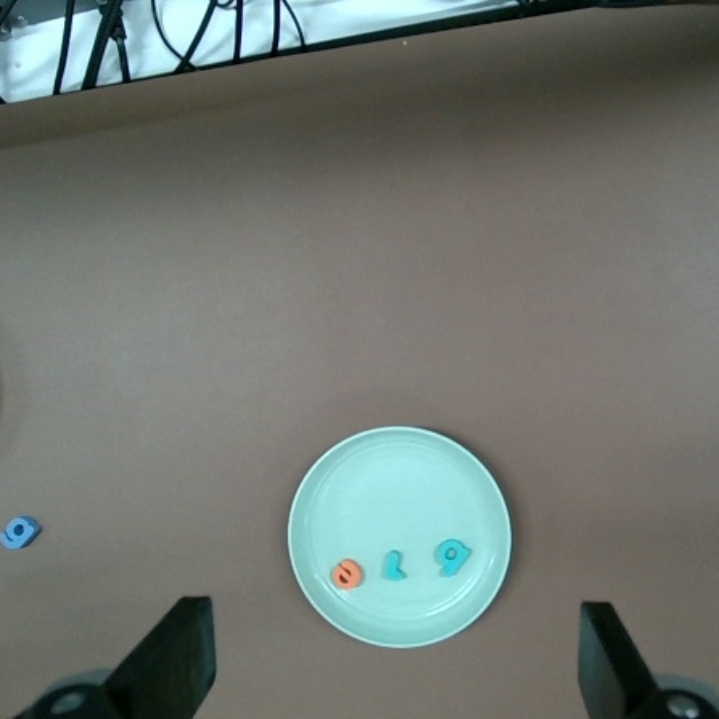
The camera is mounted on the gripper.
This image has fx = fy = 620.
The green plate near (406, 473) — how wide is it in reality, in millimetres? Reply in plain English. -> The green plate near (406, 473) is roughly 199 millimetres across.
